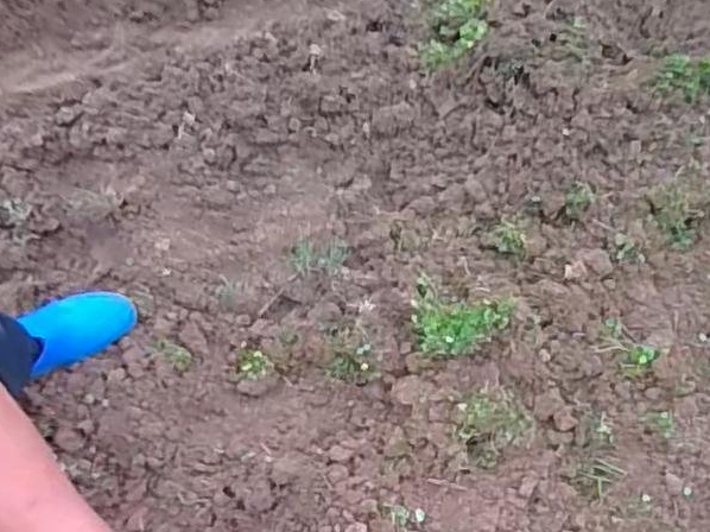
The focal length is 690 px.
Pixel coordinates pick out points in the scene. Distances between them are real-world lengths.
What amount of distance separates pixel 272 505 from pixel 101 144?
671mm

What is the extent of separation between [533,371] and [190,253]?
59.8cm

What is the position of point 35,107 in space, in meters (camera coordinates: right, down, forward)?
(-0.566, -0.276, 1.304)

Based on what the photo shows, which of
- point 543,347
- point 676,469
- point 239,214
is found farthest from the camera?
point 239,214

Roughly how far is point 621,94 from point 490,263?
1.290ft

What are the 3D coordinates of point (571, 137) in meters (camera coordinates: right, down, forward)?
(0.376, -0.219, 1.185)

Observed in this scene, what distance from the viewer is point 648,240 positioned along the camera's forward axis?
3.612 ft

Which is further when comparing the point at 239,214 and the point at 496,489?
the point at 239,214

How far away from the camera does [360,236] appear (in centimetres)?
116.1

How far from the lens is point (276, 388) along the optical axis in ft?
3.552

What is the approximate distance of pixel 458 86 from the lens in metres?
1.248

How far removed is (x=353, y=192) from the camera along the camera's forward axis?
3.925ft

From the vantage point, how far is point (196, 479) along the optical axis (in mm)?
980

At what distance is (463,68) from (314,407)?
0.649 meters

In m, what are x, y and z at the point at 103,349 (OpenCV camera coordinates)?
(-0.379, 0.131, 1.070)

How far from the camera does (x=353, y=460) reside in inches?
38.65

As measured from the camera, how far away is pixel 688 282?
108.7 centimetres

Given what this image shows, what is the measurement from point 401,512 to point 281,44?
0.861 m

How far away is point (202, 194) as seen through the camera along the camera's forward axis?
3.984 feet

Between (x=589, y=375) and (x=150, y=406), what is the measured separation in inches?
26.19

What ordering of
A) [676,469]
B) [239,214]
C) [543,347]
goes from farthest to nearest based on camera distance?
[239,214], [543,347], [676,469]

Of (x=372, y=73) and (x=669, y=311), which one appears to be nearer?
(x=669, y=311)
